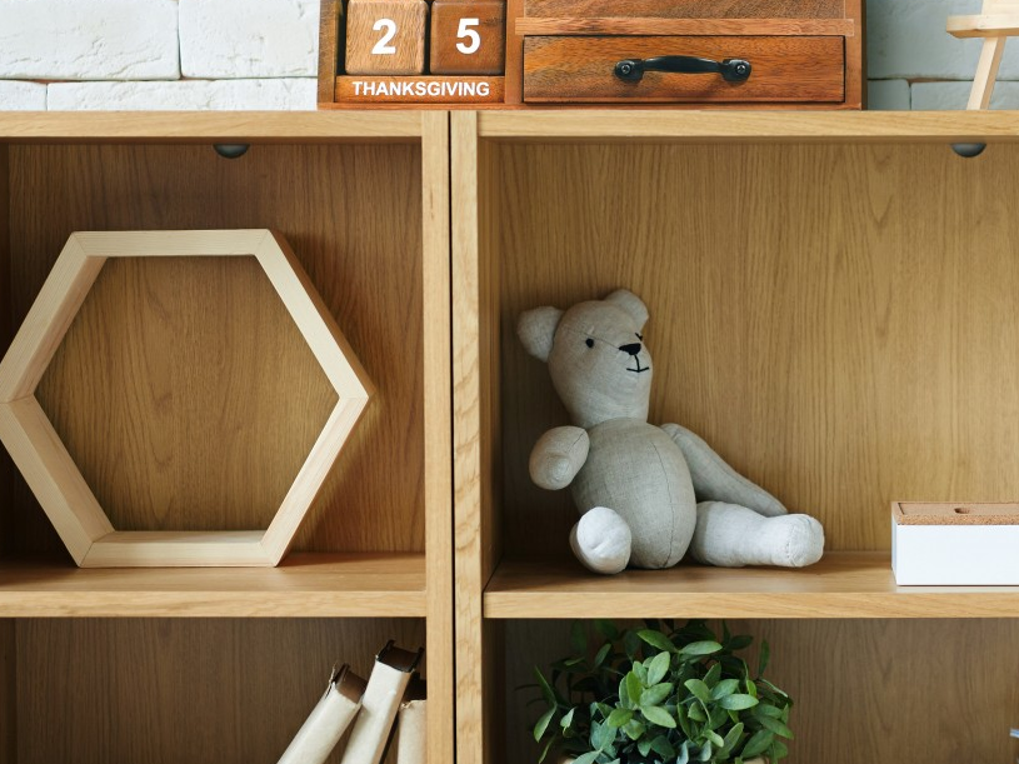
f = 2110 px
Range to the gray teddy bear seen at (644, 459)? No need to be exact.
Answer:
Somewhere near 1.3 m.
